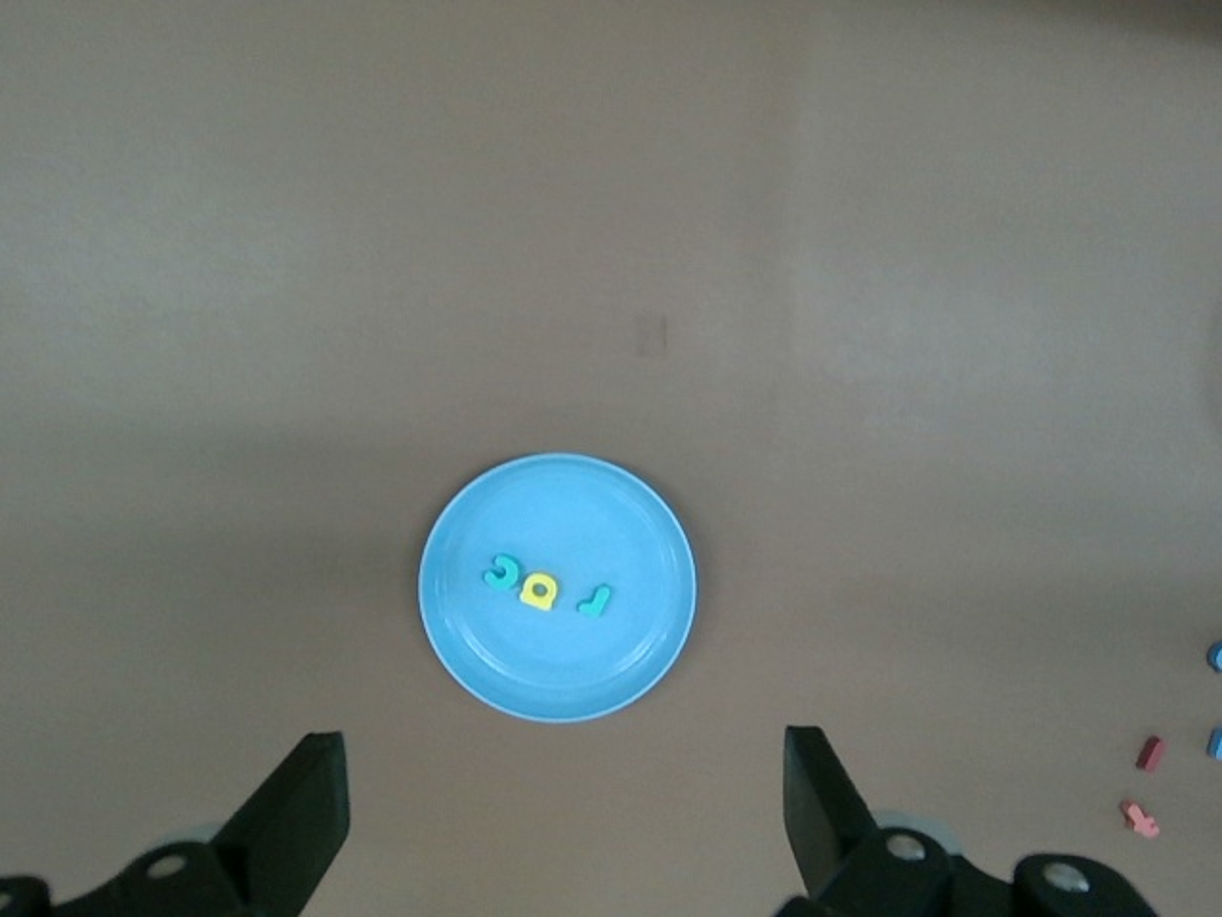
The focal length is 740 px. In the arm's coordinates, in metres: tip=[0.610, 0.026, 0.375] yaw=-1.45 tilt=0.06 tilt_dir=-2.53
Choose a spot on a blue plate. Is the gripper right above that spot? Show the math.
Blue plate: pixel (558, 568)
Going straight down, the gripper lands at: (589, 480)
Offset right in the picture ~ -0.025 m
Offset up in the picture ~ -0.064 m
Picture right, in the arm's axes = (cos(yaw), sin(yaw)) = (cos(-1.45), sin(-1.45)) = (0.121, -0.993)
Picture up, in the arm's axes = (-sin(yaw), cos(yaw)) = (0.993, 0.121)
Move = offset right * picture right + offset up * picture up = -0.025 * (0.121, -0.993) + (-0.064) * (0.993, 0.121) = (-0.067, 0.017) m
New position = tip + move = (0.610, 0.026) + (-0.067, 0.017) = (0.543, 0.043) m
Distance to move = sqrt((-0.067)**2 + 0.017**2) = 0.069 m
Lined up (within 0.02 m)? 0.069 >= 0.02, so no
